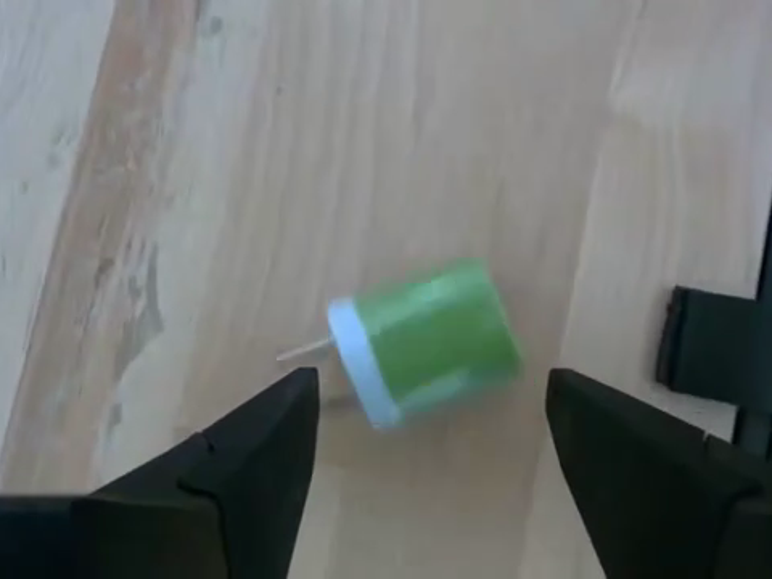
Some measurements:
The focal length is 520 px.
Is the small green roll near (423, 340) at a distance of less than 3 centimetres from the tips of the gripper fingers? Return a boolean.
True
